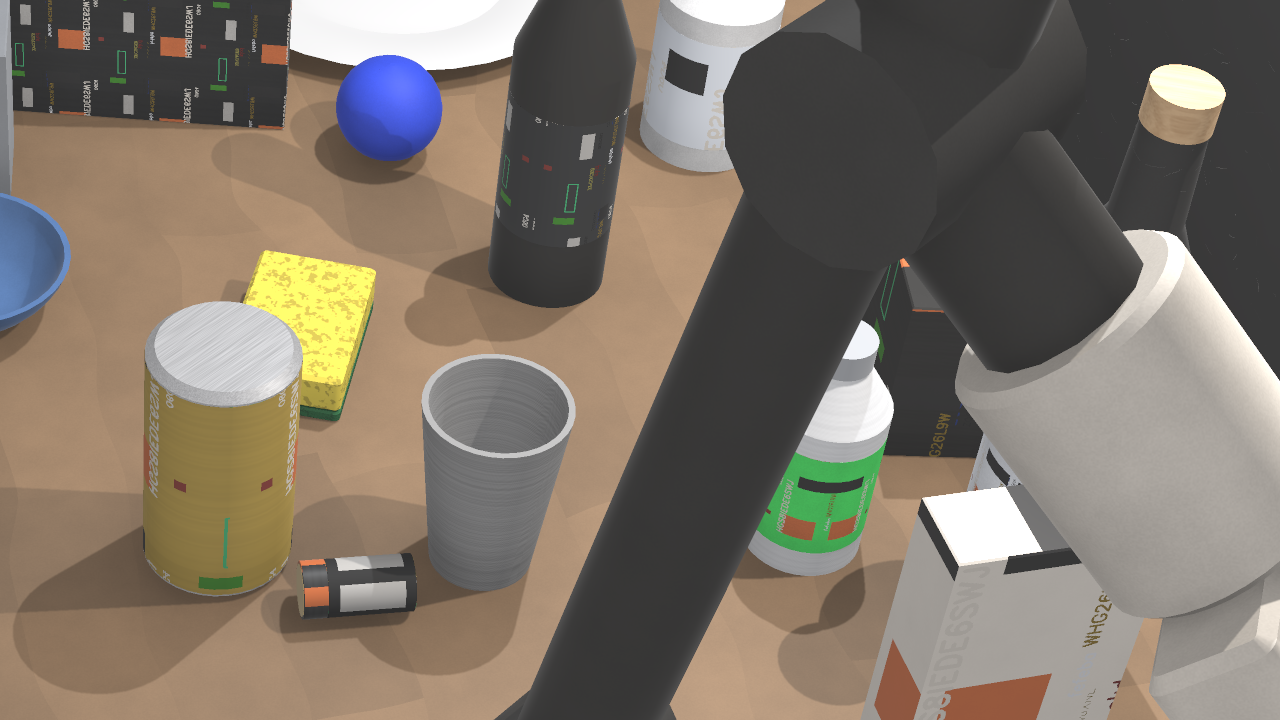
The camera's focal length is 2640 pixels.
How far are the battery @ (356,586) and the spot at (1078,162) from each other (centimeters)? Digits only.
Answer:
86.5
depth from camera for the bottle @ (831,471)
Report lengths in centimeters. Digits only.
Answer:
118.3
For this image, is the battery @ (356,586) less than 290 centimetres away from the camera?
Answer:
yes
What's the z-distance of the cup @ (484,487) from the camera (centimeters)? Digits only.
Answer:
113.9
